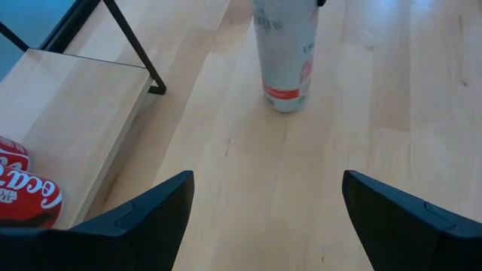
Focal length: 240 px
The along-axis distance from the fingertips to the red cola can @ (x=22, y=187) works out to 3.0 in.
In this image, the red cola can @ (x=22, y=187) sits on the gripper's left.
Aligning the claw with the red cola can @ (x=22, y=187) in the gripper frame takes 7.6 in left and 2.0 in down.
